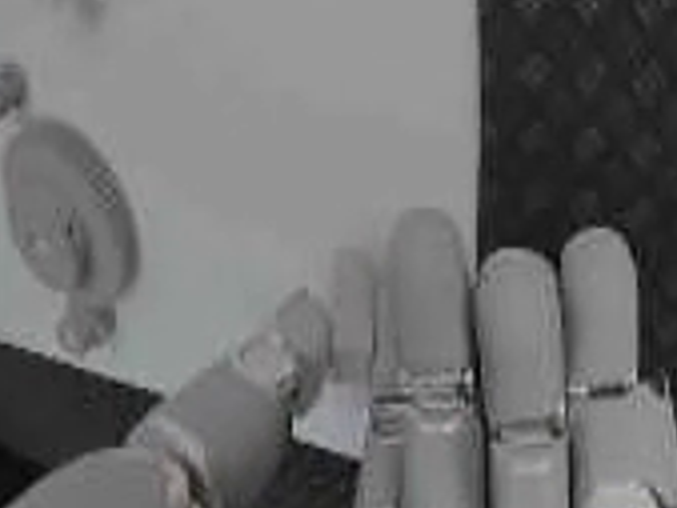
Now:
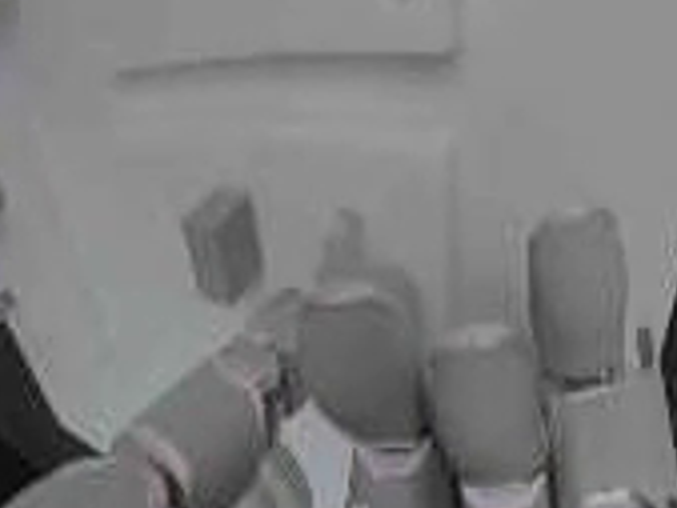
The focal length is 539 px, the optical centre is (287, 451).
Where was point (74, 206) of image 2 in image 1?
out of view
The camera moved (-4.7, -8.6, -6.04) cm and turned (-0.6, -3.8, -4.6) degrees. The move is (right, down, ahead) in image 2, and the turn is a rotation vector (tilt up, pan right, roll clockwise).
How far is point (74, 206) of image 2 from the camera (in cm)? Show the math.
Match in image 1: out of view, so can't triangulate
Depth by eye ≈ 20.7 cm
